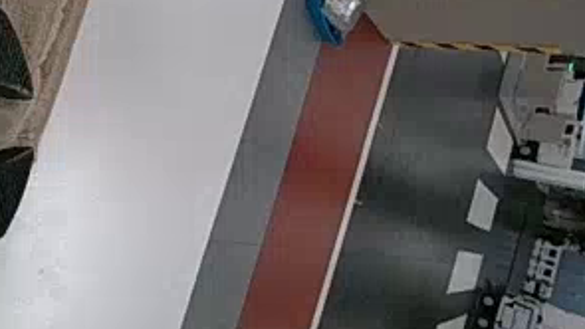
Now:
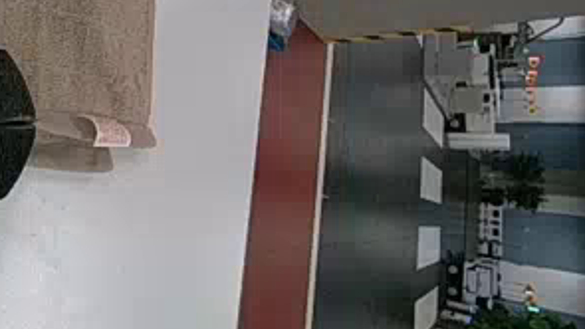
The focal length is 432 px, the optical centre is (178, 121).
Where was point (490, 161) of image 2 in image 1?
[559, 198]
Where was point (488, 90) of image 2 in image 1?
[574, 121]
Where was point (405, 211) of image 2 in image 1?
[446, 232]
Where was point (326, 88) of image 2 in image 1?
[382, 91]
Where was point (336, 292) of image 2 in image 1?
[351, 299]
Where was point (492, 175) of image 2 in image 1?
[558, 212]
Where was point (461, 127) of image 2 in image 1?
[531, 156]
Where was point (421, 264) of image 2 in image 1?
[453, 289]
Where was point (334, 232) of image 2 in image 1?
[360, 240]
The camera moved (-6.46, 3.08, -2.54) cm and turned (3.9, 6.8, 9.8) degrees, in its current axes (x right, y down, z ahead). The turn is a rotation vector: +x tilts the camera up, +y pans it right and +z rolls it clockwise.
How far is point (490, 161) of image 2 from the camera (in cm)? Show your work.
Same point in image 1: (559, 198)
Lens distortion: small
Without the rotation = (559, 198) rotated by (-3.9, -6.8, -9.8) degrees = (488, 163)
Shift in x = 488 - 490 = -2 px, too small to triangulate
Estimated depth ≈ 1171.3 cm
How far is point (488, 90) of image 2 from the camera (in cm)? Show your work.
Same point in image 1: (574, 121)
Lens distortion: small
Without the rotation = (574, 121) rotated by (-3.9, -6.8, -9.8) degrees = (485, 92)
Shift in x = 485 - 488 = -3 px, too small to triangulate
Estimated depth ≈ 722.3 cm
